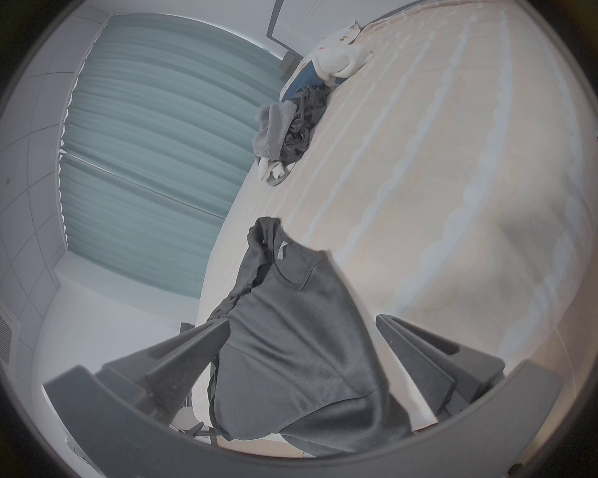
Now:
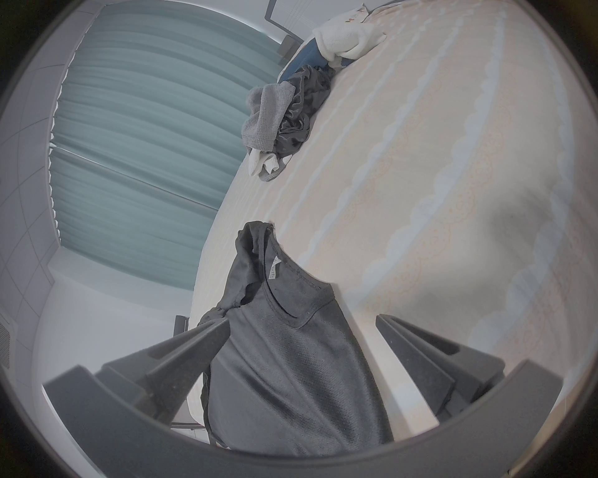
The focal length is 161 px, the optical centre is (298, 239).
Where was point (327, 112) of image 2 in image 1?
[323, 126]
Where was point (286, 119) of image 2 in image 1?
[289, 132]
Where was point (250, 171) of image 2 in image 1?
[260, 176]
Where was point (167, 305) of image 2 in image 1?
[171, 311]
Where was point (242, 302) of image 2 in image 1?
[253, 284]
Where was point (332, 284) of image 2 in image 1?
[325, 250]
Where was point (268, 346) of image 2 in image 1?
[276, 312]
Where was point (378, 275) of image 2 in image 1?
[357, 236]
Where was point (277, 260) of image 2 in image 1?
[284, 243]
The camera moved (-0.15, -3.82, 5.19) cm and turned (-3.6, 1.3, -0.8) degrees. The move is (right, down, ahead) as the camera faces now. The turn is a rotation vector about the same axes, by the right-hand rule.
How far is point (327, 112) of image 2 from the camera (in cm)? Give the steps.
Match in image 1: (323, 126)
Lens distortion: too large to triangulate
Depth by eye ≈ 25.5 cm
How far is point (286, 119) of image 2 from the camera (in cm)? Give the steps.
Match in image 1: (289, 132)
Lens distortion: too large to triangulate
Depth by eye ≈ 26.9 cm
